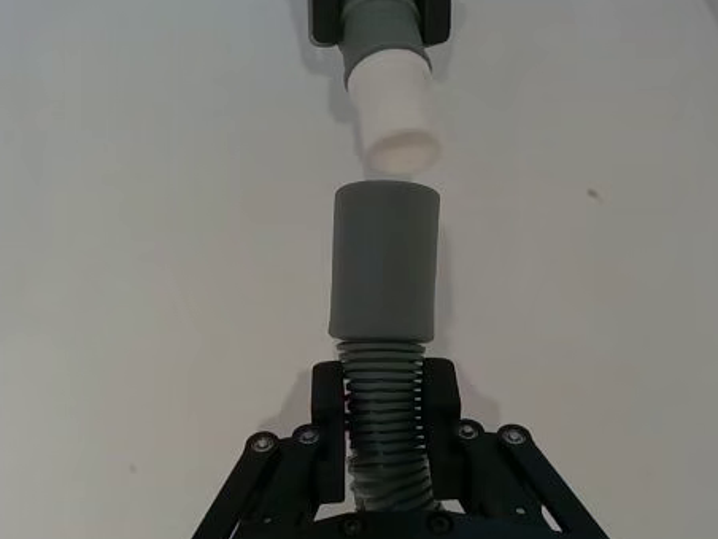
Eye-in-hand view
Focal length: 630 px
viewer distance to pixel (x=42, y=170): 22.8 centimeters
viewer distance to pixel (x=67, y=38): 24.7 centimeters
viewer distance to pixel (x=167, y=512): 18.8 centimeters
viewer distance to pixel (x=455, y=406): 15.2 centimeters
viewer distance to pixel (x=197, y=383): 20.8 centimeters
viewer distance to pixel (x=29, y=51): 24.2 centimeters
